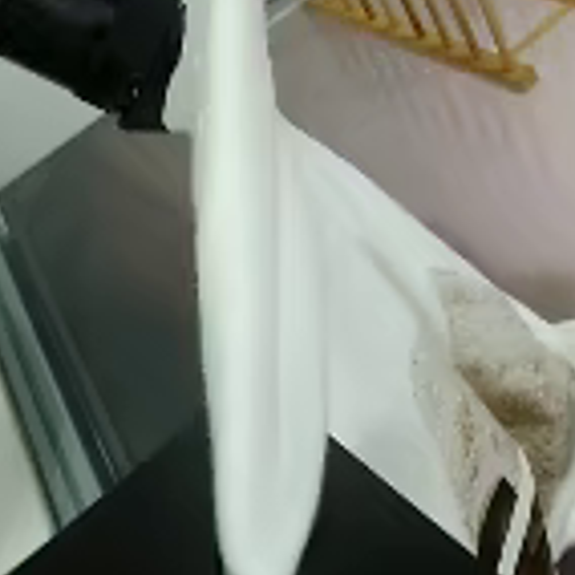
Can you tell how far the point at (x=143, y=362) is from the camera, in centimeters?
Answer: 73.8 cm.
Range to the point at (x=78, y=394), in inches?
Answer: 29.4 in.
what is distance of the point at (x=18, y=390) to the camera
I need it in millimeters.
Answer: 786 mm.
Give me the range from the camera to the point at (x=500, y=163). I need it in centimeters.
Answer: 70.3 cm.
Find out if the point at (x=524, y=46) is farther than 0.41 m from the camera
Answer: Yes.
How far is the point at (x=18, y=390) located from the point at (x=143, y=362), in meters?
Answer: 0.129 m.
